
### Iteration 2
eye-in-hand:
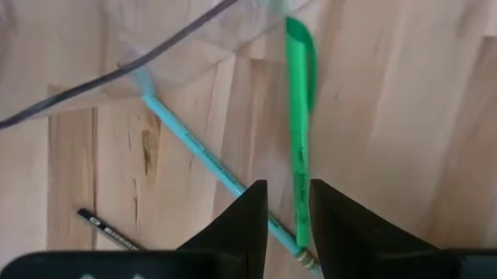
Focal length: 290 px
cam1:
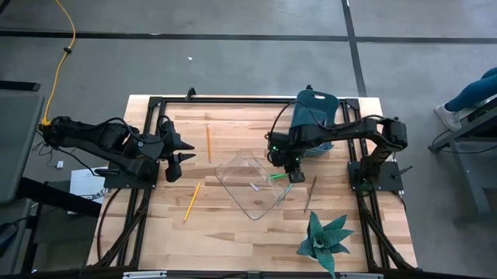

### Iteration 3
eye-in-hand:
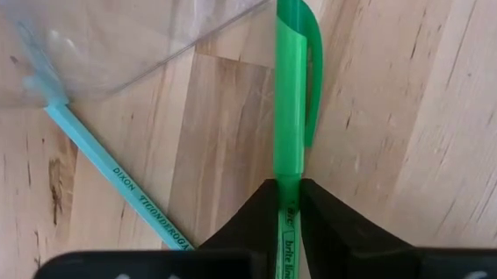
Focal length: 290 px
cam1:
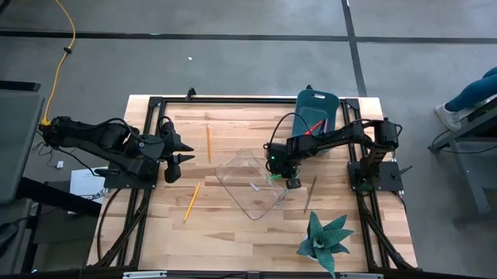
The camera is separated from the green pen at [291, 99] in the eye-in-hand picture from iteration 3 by 10.3 cm.
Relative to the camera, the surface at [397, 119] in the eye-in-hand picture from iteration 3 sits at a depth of 10.6 cm.
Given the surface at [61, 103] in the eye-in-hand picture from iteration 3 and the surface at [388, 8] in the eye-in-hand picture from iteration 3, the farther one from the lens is the surface at [61, 103] in the eye-in-hand picture from iteration 3.
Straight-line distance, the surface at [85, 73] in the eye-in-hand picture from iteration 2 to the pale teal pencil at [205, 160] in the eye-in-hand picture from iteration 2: 10.4 cm.
